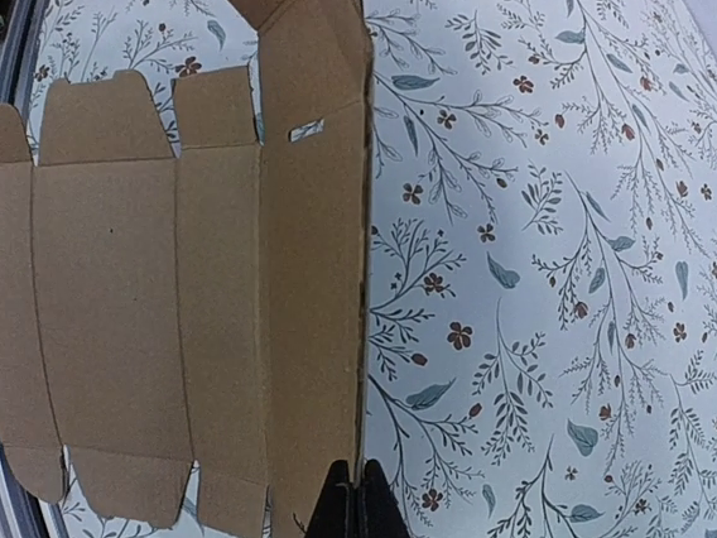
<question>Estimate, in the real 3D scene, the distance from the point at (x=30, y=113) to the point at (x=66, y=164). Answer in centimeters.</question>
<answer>Looks like 12.4 centimetres.</answer>
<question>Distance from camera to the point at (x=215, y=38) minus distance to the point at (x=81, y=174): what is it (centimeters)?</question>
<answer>About 8.1 centimetres.</answer>
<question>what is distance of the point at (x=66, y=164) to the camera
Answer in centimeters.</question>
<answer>Looks like 18.7 centimetres.</answer>
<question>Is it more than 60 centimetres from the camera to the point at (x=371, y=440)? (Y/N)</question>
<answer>N</answer>
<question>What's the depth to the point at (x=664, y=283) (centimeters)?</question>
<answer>The point at (x=664, y=283) sits about 28.6 centimetres away.</answer>
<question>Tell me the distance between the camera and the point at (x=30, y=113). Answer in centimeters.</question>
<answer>The depth is 24.3 centimetres.</answer>
